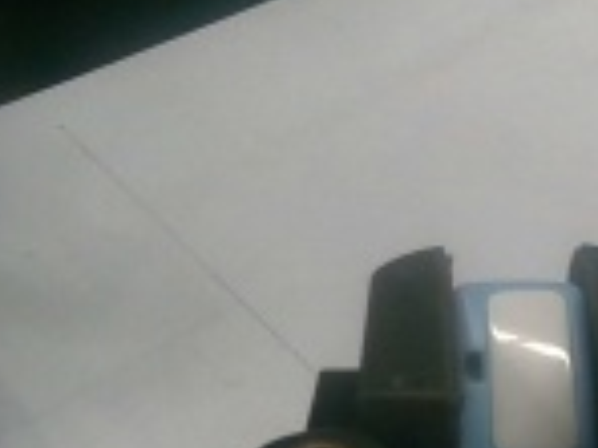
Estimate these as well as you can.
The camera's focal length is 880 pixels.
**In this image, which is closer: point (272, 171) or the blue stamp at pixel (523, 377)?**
I'd say the blue stamp at pixel (523, 377).

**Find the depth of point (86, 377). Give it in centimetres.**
Approximately 31.1 centimetres.

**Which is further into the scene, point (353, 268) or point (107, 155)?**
It would be point (107, 155).

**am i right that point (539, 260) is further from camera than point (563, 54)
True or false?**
False

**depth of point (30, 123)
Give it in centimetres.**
Close to 47.6 centimetres.

